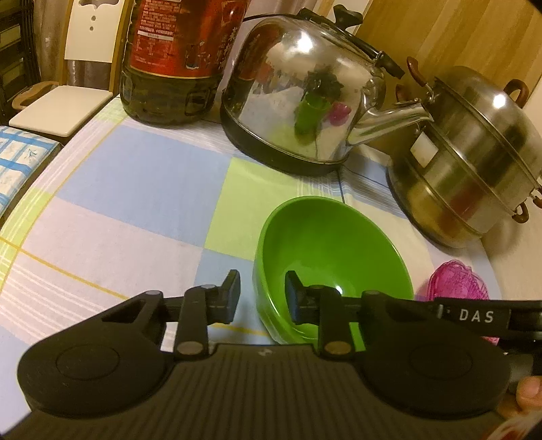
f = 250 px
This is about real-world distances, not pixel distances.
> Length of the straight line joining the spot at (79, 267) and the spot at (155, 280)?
2.9 inches
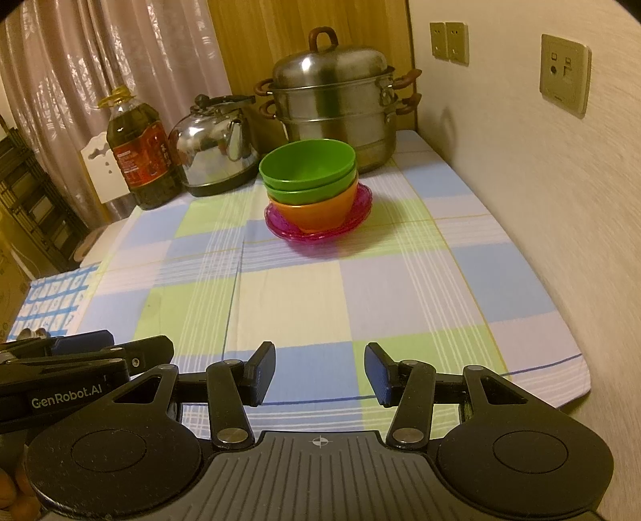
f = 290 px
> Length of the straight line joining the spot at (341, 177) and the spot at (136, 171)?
22.8 inches
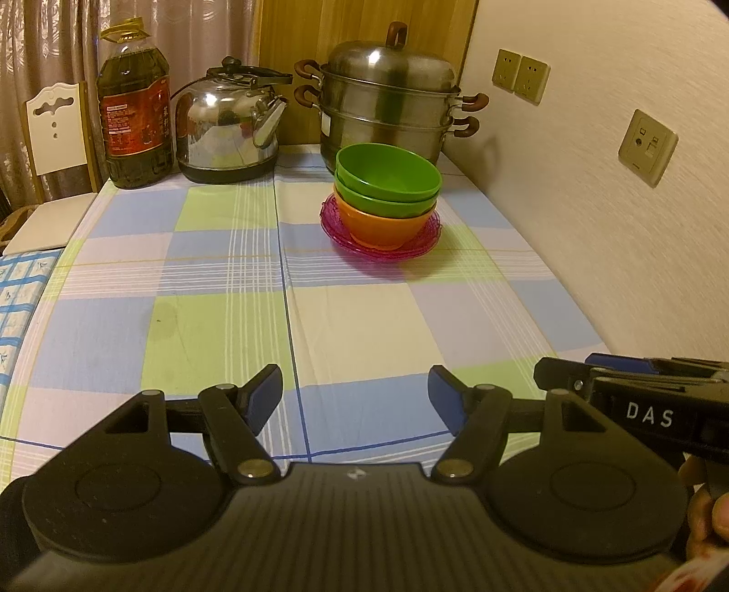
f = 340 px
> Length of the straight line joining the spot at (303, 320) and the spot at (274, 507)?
14.6 inches
